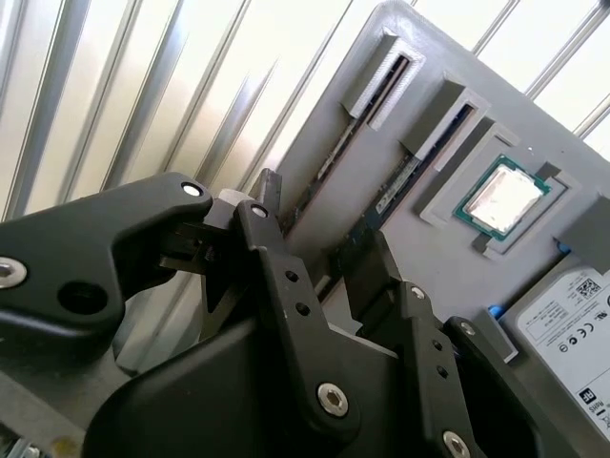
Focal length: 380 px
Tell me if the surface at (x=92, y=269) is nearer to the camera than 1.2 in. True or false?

false

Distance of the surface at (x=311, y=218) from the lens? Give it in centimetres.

Depth: 21 cm.

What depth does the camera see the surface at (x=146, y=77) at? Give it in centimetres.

Approximately 17 cm.

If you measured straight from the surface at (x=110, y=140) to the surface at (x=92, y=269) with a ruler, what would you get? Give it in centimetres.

About 15 cm.

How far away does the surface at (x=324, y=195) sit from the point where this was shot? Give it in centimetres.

Roughly 20 cm.

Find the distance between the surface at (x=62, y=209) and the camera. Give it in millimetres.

I'd say 73 mm.

